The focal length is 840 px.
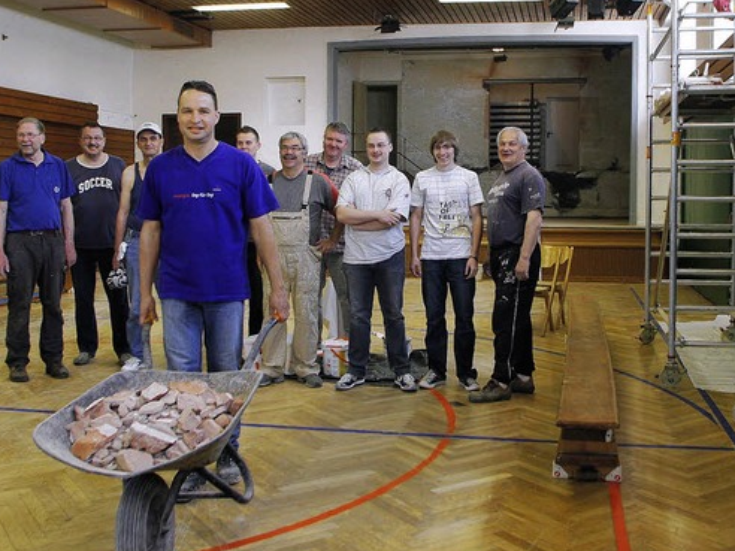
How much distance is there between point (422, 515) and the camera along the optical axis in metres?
3.17

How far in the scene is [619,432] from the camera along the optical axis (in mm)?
4259

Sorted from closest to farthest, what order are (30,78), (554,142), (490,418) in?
(490,418) < (30,78) < (554,142)

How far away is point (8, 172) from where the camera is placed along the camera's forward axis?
5.23 m

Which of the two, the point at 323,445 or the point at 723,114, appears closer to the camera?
the point at 323,445

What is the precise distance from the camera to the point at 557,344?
22.2ft

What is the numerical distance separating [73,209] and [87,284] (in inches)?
21.2

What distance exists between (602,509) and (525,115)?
45.5ft

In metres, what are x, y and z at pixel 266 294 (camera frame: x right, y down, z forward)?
(-0.62, 0.12, 5.17)

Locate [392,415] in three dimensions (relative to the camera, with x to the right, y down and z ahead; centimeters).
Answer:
(13, 76, 455)

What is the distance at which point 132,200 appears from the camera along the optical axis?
5.28 metres

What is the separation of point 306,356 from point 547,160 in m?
12.0

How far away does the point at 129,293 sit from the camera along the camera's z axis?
5459 mm

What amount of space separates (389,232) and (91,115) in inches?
340

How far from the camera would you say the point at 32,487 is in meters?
3.51

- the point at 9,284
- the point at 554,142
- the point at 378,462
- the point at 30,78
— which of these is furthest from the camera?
the point at 554,142

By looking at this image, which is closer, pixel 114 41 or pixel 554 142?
pixel 114 41

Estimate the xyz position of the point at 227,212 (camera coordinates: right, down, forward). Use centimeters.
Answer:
(-53, -24, 322)

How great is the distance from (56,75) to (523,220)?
29.7 ft

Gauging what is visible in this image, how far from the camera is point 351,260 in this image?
4959 mm

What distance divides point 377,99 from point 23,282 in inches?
474

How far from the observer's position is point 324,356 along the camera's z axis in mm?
5403
